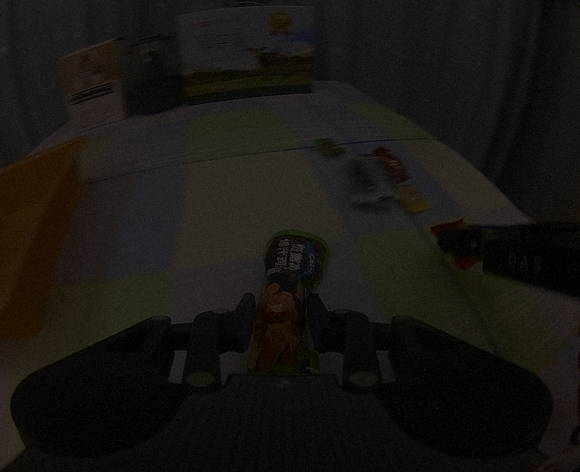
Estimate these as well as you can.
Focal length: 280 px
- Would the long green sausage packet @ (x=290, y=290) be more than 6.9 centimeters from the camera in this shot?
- yes
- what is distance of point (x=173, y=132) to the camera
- around 39.3 centimeters
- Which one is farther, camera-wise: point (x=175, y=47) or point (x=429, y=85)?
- point (x=429, y=85)
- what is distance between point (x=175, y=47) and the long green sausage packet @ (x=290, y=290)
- around 54.1 centimeters
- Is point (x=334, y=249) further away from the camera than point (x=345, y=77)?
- no
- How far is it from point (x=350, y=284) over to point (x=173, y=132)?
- around 36.1 centimeters
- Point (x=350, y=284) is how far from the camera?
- around 19.4 centimeters
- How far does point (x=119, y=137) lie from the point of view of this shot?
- around 39.6 centimeters
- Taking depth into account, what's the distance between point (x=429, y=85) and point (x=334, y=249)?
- around 96.4 centimeters
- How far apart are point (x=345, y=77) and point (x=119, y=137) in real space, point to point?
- around 63.0 centimeters
